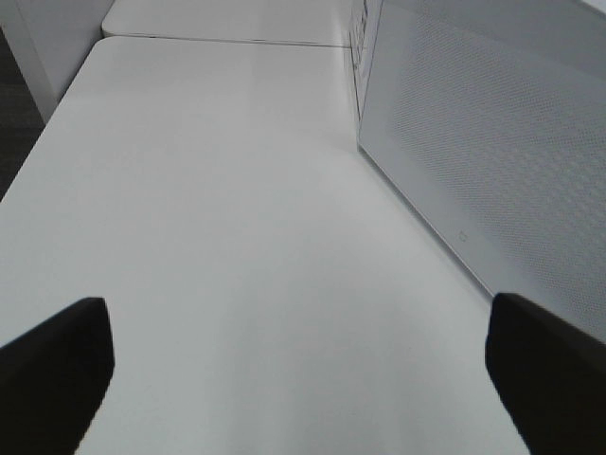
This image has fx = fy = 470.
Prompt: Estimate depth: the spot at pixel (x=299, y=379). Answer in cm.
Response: Approximately 35.5 cm.

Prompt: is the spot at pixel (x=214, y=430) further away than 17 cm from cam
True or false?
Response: True

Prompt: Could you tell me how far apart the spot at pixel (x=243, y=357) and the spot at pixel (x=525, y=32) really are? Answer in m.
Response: 0.305 m

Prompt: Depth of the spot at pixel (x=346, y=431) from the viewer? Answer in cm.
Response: Close to 33.1 cm.

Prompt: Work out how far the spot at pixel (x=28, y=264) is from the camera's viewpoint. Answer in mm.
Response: Estimated at 418 mm.

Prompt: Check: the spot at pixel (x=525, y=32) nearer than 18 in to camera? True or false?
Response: True

